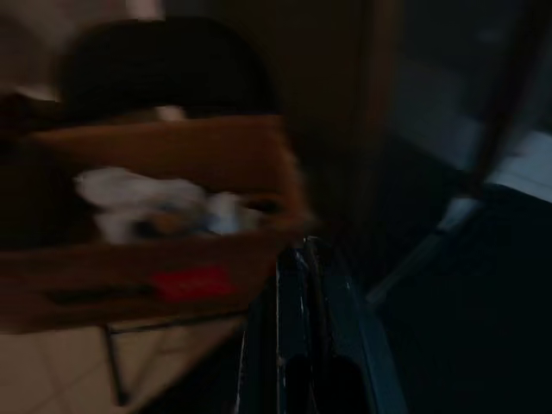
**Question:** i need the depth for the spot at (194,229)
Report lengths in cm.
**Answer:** 55.2 cm.

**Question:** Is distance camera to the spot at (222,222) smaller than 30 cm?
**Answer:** No.

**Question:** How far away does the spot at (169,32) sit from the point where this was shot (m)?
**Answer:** 0.740 m.

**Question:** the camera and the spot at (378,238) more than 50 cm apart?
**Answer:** Yes.

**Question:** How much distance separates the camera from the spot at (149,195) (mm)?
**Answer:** 585 mm.

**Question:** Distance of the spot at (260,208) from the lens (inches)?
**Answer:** 27.6 in.

